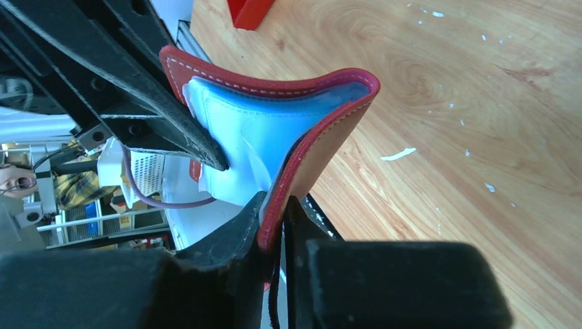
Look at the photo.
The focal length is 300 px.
[request] If this image were spun half a turn, would the gripper appear right of the red block at (245, 20)?
[reply] No
[request] Suppose a person claims the red block at (245, 20) is farther from the lens than the thin red leather at (184, 66). Is that person right or wrong?
[reply] Right
[request] If you kept only the pixel columns with index above width / 2, would the thin red leather at (184, 66) still be visible?
[reply] No
